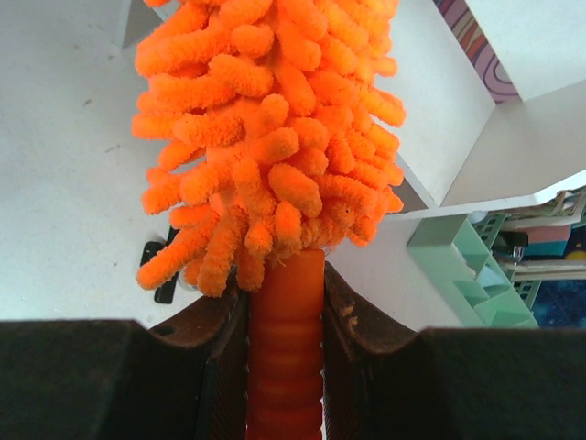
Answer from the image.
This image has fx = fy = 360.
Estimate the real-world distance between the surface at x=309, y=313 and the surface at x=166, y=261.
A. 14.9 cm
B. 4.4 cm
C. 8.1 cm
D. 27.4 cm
B
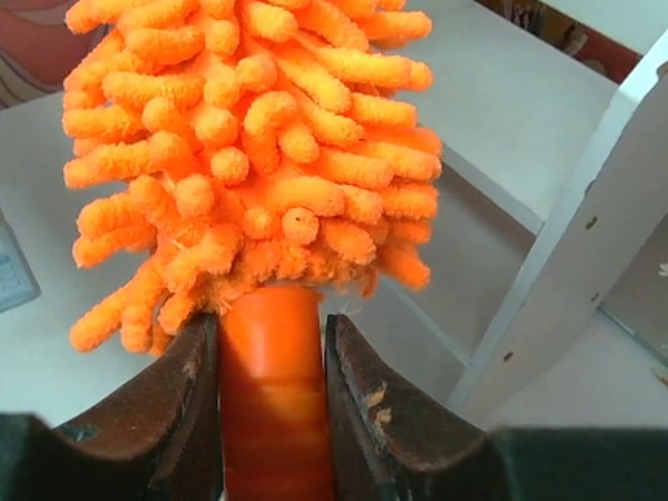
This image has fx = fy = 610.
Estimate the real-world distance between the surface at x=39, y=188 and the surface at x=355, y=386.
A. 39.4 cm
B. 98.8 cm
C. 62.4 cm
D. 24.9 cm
C
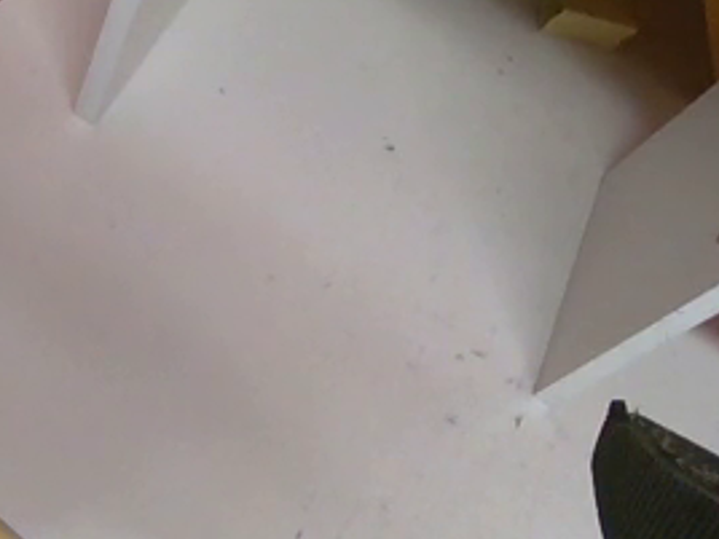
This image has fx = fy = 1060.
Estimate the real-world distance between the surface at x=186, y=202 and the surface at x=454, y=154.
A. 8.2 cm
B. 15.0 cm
B
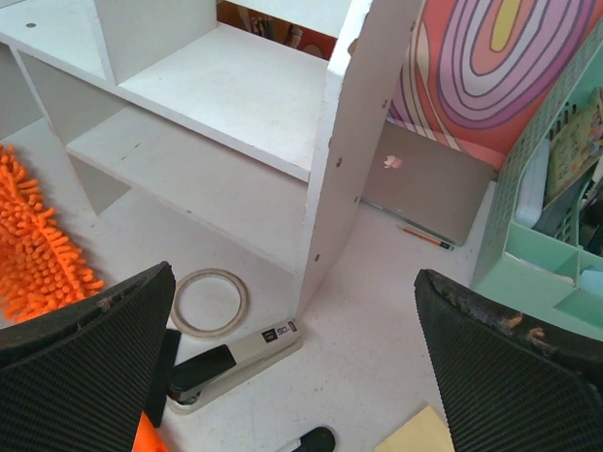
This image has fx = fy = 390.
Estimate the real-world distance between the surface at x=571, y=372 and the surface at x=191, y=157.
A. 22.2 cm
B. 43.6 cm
B
